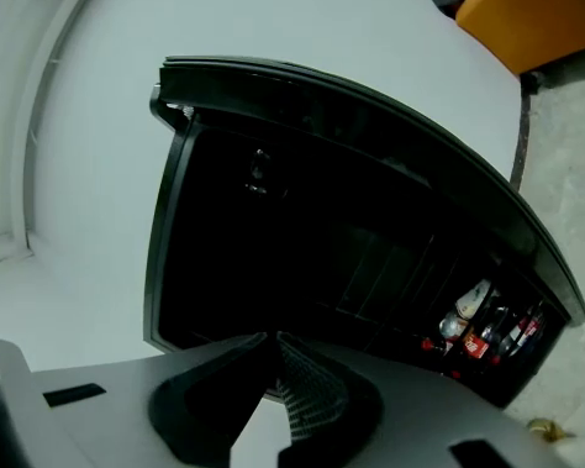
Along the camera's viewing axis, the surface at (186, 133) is 7.1 inches out.
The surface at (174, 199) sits 7.7 inches from the camera.
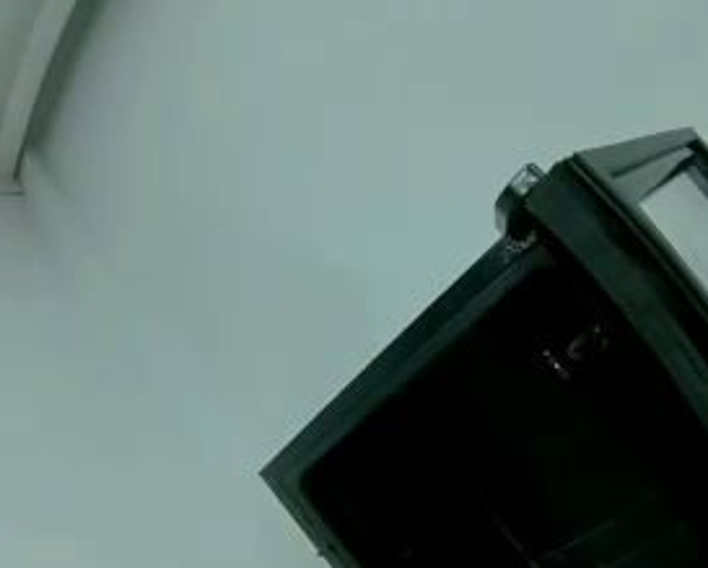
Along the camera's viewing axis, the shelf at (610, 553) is 17.2 inches out.
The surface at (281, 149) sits 34.7 inches from the camera.
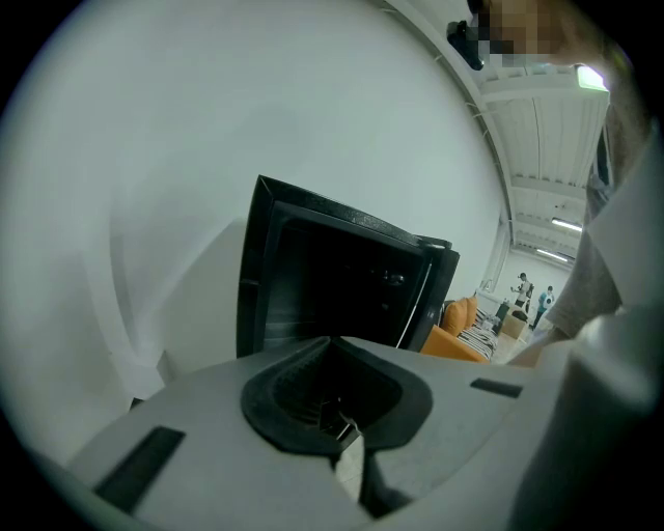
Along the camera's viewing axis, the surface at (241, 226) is 19.5 inches out.
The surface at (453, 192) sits 39.8 inches from the camera.
